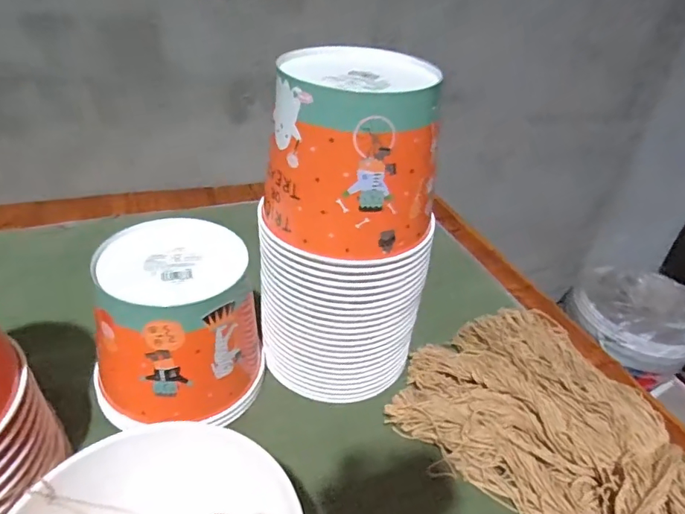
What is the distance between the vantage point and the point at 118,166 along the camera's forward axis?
0.79 meters

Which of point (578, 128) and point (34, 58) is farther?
point (578, 128)

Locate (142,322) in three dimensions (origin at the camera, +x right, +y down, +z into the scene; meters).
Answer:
(-0.159, 0.052, 0.380)

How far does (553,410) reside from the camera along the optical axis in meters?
0.44

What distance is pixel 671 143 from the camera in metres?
1.24

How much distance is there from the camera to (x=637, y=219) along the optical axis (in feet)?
4.31

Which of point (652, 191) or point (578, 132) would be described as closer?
point (578, 132)

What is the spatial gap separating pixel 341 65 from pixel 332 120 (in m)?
0.08

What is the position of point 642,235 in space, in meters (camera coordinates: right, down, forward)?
(0.848, -0.062, 1.346)

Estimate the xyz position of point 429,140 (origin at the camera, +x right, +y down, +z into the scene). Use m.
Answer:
(0.068, -0.091, 0.373)

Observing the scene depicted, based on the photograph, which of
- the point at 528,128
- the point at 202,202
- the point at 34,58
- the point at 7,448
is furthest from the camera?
the point at 528,128

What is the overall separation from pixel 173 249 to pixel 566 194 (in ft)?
3.57

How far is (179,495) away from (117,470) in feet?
0.15

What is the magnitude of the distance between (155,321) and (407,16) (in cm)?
78.1

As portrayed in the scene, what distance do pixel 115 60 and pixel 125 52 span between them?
0.02m

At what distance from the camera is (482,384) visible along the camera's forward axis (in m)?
0.47

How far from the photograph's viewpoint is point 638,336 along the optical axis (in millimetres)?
1128

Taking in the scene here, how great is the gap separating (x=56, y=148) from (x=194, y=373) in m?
0.53

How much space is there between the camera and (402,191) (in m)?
0.38

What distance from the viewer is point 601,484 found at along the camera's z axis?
40.6 cm

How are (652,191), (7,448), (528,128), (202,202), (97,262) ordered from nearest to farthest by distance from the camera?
(7,448), (97,262), (202,202), (528,128), (652,191)

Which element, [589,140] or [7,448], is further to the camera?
[589,140]

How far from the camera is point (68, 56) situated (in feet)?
2.30
